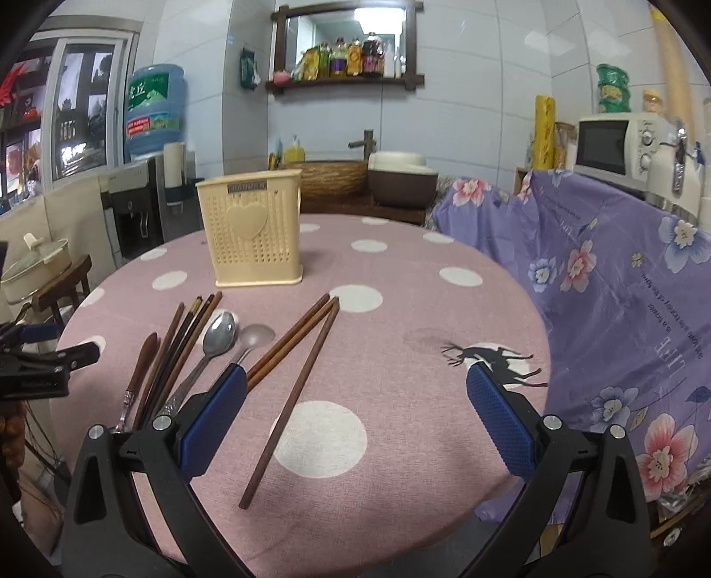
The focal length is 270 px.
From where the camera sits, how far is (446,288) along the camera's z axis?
14.87 inches

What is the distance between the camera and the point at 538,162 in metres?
0.886

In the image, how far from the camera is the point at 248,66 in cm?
82.0

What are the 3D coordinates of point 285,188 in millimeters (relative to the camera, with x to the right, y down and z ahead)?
(-87, -122, 315)

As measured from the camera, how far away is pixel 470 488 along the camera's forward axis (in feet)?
0.430

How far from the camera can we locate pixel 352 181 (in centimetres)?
93.4

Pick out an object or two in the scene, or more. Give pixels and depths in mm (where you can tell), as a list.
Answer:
- cream perforated utensil holder [251,231]: 336 mm
- microwave [618,142]
- floral purple cloth [622,289]

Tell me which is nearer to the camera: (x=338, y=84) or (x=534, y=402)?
(x=534, y=402)

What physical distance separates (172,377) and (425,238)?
53.0 centimetres

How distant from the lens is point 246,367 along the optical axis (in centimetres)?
23.3

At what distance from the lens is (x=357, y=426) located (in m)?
0.184

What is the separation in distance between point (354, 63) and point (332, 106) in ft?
0.820

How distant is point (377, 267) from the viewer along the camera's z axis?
1.432 ft

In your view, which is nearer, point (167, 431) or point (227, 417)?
point (167, 431)

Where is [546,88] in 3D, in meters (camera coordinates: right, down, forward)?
(0.965, -1.003, 0.842)

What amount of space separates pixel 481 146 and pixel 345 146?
0.661m

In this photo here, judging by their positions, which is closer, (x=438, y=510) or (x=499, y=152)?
(x=438, y=510)

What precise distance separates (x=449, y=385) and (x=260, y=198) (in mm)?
298
